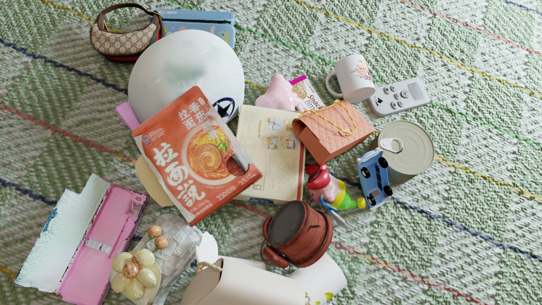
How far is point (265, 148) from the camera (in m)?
0.81
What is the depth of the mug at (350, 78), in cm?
92.8
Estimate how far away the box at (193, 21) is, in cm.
94.4
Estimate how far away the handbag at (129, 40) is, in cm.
89.2
